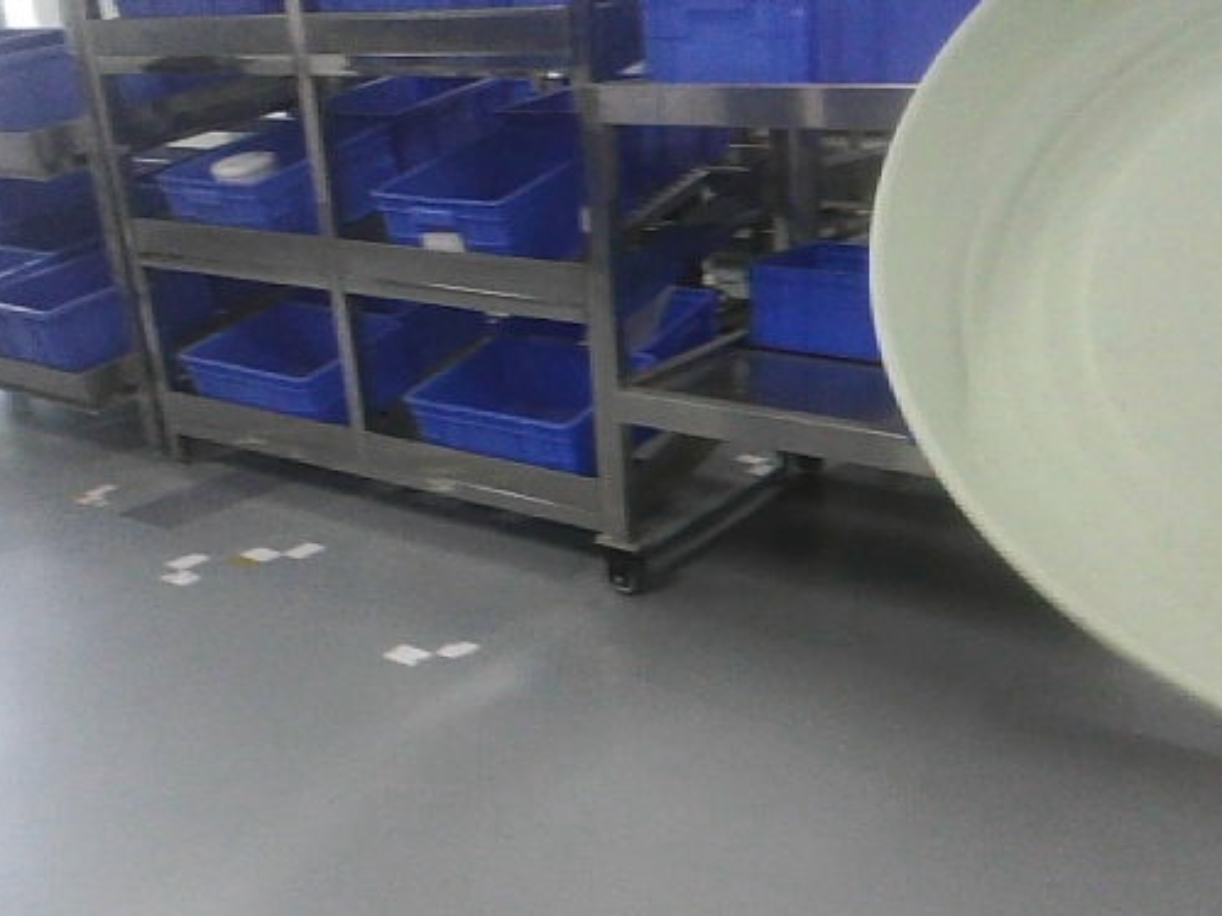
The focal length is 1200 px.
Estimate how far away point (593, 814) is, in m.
1.616
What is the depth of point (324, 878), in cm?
151.6
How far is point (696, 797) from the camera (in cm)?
166.8
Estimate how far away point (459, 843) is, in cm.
155.7
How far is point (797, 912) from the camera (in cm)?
143.5
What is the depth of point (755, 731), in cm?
181.4
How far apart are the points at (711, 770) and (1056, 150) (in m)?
1.502
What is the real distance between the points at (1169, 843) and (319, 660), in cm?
134.6
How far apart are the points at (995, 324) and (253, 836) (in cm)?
156.8
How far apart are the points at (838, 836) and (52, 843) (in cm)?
104.1
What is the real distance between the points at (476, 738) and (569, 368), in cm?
106.0
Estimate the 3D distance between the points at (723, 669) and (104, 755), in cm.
97.4
